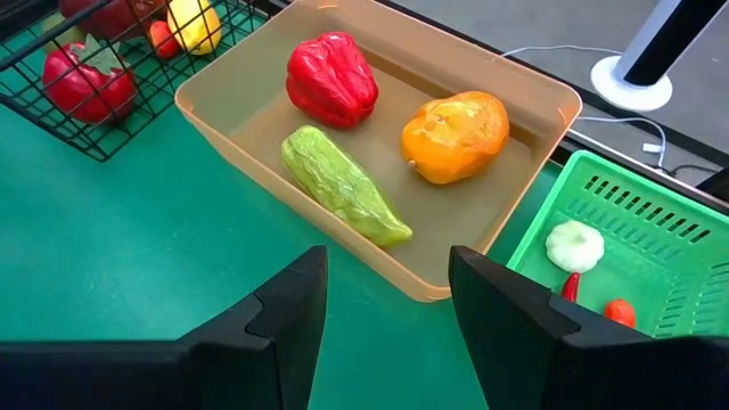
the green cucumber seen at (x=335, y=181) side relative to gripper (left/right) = left
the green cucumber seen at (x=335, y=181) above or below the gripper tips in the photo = above
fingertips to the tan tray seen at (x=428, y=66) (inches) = 10.8
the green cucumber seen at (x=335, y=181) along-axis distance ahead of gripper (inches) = 6.0
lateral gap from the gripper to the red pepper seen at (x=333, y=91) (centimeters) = 3.4 to the left
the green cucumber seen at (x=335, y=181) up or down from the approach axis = down
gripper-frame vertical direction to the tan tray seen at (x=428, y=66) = up
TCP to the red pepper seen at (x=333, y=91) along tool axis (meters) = 0.215
